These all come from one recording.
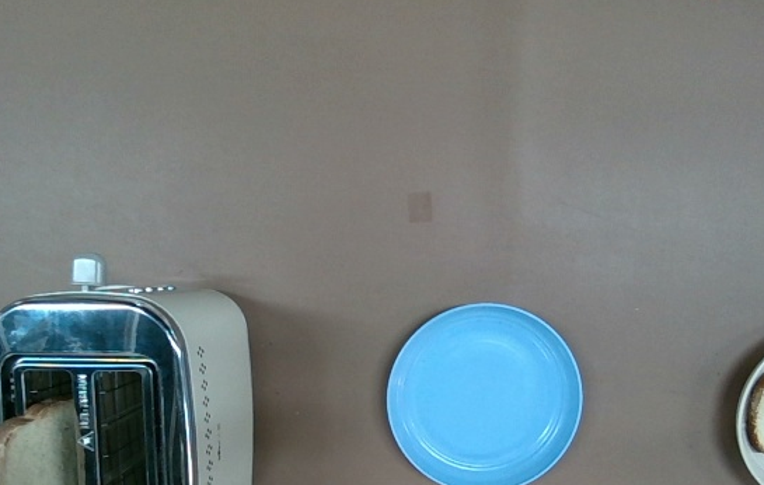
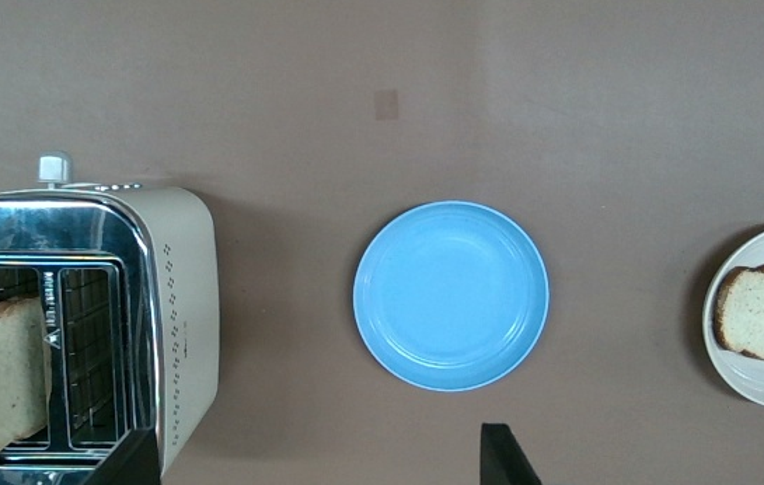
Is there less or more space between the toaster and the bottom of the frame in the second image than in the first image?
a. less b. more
b
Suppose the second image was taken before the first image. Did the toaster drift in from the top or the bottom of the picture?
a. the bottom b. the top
b
